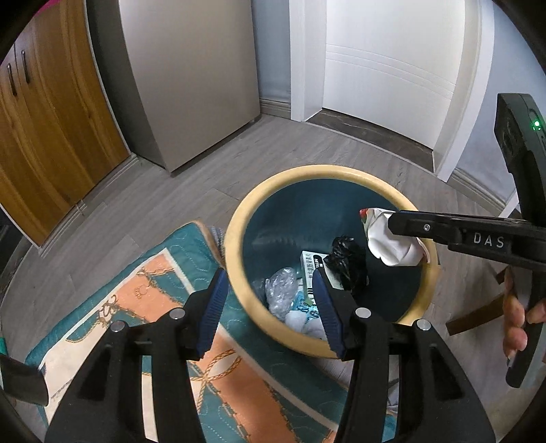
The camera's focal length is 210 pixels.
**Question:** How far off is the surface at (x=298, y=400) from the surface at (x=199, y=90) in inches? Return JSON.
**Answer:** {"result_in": 32.9}

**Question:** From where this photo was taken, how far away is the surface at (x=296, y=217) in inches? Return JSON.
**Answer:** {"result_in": 13.3}

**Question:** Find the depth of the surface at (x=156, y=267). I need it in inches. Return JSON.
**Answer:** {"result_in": 9.2}

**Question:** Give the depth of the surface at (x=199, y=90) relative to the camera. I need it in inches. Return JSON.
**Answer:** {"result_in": 23.9}

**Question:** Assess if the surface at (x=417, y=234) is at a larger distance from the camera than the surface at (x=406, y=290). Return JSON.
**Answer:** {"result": false}

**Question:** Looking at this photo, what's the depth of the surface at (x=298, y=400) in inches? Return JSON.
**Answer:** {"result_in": 5.6}

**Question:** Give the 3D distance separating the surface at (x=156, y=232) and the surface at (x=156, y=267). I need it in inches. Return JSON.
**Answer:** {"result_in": 15.6}

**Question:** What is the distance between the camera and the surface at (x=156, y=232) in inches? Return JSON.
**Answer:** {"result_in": 22.6}

